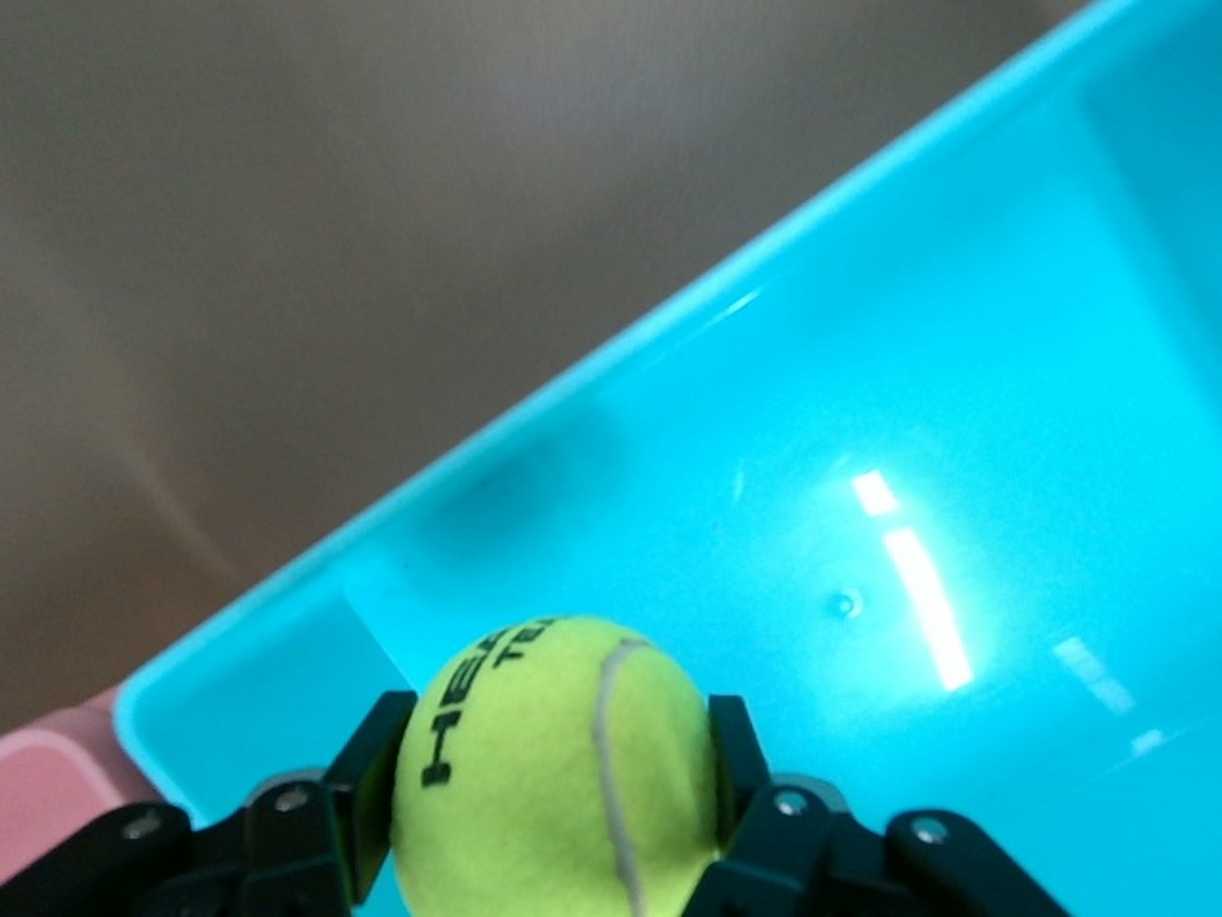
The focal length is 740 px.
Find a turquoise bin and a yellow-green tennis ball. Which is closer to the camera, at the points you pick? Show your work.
Turquoise bin: pixel (892, 476), depth ≈ 25.8 cm
Yellow-green tennis ball: pixel (558, 793), depth ≈ 11.1 cm
Depths: 11.1 < 25.8
Closer: yellow-green tennis ball
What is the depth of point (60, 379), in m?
0.259
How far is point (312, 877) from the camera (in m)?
0.091
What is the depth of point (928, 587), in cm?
26.4
